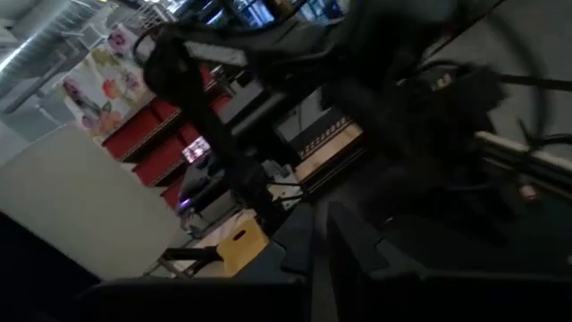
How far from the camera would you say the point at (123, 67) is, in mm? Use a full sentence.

From the viewpoint of this photo, the point at (123, 67) is 2176 mm away.

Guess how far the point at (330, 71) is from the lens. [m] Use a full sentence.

The point at (330, 71) lies at roughly 0.271 m from the camera.

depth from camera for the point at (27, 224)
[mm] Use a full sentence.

The point at (27, 224) has a depth from the camera of 423 mm.

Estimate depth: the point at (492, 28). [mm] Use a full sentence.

From the viewpoint of this photo, the point at (492, 28) is 2385 mm away.

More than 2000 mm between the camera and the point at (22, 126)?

Yes

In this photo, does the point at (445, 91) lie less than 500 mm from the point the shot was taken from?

Yes

